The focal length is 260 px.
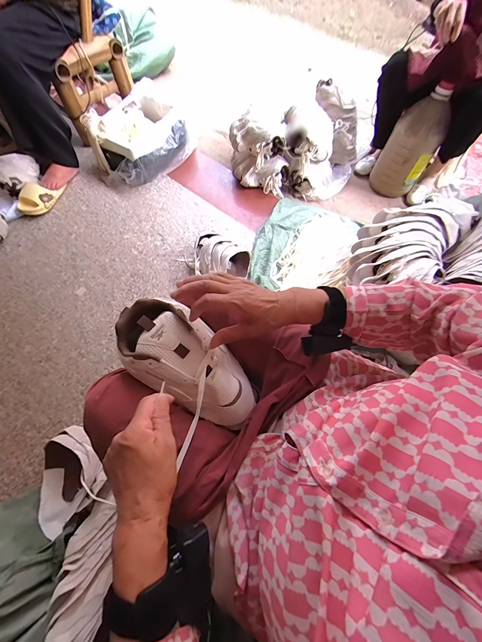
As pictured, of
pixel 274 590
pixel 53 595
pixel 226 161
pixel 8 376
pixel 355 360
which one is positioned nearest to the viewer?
pixel 274 590

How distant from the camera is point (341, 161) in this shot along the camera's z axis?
1410 millimetres

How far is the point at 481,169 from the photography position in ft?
5.634

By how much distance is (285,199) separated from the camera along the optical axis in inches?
46.10

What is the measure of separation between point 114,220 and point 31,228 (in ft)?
1.100

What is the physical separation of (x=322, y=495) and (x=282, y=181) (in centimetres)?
126.9

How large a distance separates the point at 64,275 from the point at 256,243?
74.3 centimetres

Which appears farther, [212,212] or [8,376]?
[212,212]

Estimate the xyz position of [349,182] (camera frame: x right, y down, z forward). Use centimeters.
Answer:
(57.3, -72.8, 138.0)

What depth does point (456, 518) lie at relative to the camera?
164 mm

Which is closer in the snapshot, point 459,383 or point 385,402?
point 459,383

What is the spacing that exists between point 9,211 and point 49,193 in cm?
16.8

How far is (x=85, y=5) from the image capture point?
3.353ft

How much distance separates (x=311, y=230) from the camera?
43.71 inches

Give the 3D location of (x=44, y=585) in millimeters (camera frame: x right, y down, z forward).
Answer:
(-394, 532, 526)

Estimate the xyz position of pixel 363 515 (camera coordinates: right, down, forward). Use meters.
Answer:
(0.102, 0.163, 0.219)

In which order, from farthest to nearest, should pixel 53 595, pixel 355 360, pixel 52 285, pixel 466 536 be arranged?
1. pixel 52 285
2. pixel 53 595
3. pixel 355 360
4. pixel 466 536

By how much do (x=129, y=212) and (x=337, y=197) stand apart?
38.12 inches

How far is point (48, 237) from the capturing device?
1.071 metres

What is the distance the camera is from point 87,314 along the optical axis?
92.3 cm

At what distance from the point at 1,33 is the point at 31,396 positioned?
1.186 meters

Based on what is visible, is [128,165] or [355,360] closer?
[355,360]

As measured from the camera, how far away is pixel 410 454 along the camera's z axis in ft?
0.749
